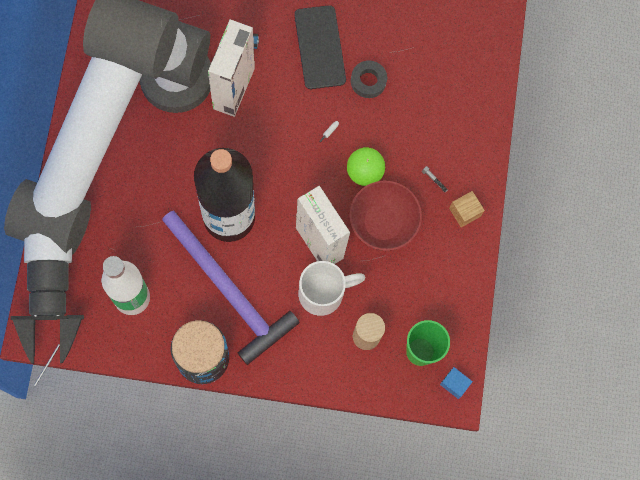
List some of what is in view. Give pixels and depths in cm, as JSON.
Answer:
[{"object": "block", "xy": [456, 383], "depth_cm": 187.9}]

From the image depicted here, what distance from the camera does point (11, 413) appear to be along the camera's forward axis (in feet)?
8.203

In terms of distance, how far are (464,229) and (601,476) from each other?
33.05 inches

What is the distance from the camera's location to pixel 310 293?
1.933 meters

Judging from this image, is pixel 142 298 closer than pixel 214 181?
No

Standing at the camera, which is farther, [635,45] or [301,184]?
[635,45]

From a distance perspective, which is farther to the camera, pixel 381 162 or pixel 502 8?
pixel 502 8

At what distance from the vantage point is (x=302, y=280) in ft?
6.218

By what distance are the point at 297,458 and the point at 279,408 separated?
114mm

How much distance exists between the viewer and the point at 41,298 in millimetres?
1796

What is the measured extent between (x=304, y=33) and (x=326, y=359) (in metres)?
0.574

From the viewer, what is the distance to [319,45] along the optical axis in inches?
80.19

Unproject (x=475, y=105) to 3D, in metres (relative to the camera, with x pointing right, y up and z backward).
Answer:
(0.271, 0.234, -2.029)

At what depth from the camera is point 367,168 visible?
1.933 meters

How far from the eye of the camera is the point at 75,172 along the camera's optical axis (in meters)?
1.740

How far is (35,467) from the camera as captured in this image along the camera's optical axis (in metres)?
2.475

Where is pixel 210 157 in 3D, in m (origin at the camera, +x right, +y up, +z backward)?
(-0.160, 0.121, -1.704)

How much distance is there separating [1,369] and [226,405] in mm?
501
